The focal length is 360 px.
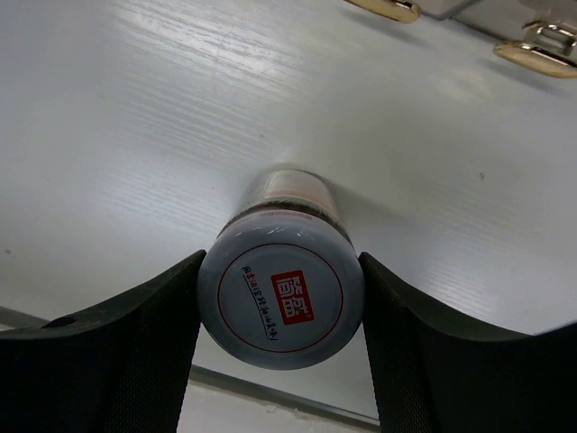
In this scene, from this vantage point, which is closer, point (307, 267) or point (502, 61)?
point (307, 267)

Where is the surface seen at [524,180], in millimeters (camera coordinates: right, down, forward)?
(137, -20, 211)

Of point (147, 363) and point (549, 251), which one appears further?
point (549, 251)

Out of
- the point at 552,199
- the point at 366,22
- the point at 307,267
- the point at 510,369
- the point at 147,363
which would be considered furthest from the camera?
the point at 552,199

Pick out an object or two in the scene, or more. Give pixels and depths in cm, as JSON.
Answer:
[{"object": "grey-lid jar", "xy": [281, 302], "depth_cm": 12.3}]

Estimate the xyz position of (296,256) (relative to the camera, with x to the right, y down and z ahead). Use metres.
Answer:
(0.000, 0.014, 0.118)

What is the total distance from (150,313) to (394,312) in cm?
6.3

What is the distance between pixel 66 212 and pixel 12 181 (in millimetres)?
37

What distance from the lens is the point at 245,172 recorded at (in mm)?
215

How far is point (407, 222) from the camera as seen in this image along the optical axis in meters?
0.221

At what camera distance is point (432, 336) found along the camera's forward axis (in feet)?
0.218

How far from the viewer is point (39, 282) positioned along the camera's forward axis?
0.244m

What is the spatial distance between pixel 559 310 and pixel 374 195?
15.3cm

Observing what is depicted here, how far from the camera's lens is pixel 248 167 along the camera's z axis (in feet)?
0.703

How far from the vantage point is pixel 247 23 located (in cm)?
19.0

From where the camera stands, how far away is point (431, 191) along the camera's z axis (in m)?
0.215

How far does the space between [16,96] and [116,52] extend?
6.8 cm

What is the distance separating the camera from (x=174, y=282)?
0.108m
